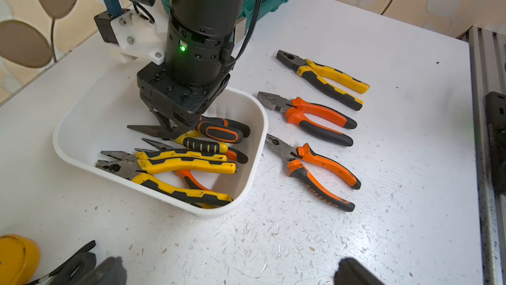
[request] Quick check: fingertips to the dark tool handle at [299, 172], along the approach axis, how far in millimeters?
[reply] about 187 millimeters
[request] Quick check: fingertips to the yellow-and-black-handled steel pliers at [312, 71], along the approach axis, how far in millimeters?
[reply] about 343 millimeters
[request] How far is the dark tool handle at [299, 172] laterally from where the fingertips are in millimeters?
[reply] right: 92 millimeters
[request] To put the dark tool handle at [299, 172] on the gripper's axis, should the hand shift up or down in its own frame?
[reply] down
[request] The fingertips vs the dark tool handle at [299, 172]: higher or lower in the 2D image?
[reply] lower
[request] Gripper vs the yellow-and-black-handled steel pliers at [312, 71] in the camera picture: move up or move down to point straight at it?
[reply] up
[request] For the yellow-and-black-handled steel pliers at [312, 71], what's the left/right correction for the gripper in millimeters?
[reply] right: 145 millimeters
